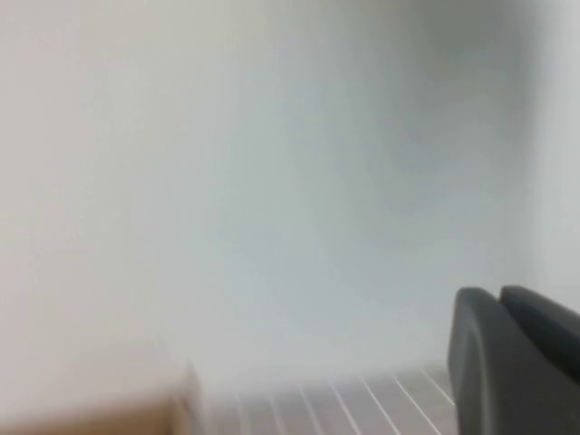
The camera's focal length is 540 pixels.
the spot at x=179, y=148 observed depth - 57.9 centimeters
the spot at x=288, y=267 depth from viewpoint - 63.7 centimeters
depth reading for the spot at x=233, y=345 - 65.9 centimeters
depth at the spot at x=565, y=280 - 69.4 centimeters
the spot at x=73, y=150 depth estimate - 56.7 centimeters
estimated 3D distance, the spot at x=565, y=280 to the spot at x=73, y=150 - 60.4 centimeters
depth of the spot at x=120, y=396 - 64.9 centimeters
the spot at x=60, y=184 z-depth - 57.5 centimeters
